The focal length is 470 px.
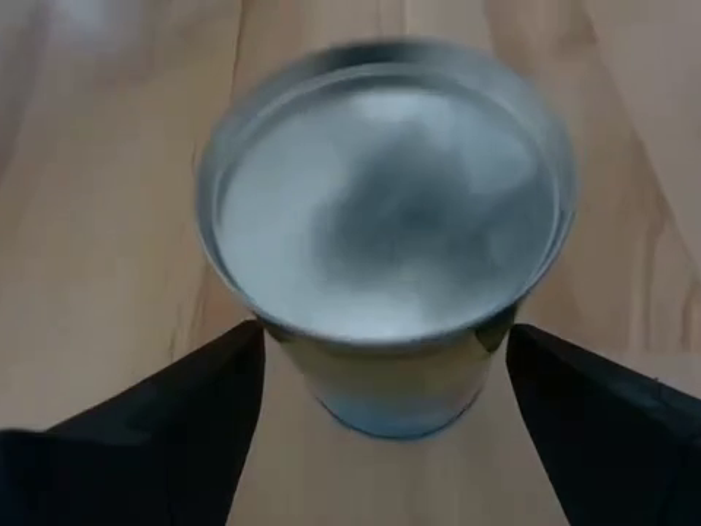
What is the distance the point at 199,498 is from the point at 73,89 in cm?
26.0

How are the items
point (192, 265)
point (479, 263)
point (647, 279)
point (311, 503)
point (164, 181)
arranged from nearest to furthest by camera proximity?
point (479, 263) < point (311, 503) < point (647, 279) < point (192, 265) < point (164, 181)

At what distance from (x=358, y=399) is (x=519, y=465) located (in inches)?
2.76

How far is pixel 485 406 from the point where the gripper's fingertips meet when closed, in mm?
63

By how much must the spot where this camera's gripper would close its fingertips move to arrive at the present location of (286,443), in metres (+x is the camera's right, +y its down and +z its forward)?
(-0.032, 0.040, 0.047)

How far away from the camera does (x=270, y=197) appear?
3.56 inches

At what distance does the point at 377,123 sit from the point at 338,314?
4.1 cm

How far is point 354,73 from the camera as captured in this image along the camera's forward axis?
3.94 inches

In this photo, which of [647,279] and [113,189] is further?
[113,189]

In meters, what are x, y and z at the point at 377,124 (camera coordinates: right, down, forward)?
(0.005, -0.028, 0.095)

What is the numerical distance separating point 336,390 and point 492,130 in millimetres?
65

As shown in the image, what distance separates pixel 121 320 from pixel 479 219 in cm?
15.4

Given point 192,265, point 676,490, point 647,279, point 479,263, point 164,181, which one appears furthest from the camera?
point 164,181

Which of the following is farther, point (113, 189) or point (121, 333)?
point (113, 189)

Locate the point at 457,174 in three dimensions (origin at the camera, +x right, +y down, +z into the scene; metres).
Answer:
(0.020, -0.016, 0.088)

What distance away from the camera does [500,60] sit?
0.761ft

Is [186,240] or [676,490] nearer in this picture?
[676,490]

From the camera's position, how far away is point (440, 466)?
0.148m

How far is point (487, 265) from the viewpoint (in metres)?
0.080

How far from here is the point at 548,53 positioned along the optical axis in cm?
23.1

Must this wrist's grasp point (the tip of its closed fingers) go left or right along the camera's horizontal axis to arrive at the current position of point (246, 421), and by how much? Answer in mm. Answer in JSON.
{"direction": "left", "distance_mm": 31}

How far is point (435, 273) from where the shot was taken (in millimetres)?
80

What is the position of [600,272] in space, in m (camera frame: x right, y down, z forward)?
(0.093, 0.004, 0.173)

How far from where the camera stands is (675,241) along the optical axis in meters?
0.176

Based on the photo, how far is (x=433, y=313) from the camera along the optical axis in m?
0.077

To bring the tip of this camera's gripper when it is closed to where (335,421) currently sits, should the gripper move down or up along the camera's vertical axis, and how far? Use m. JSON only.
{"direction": "down", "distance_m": 0.033}

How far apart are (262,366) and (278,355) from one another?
0.069 m
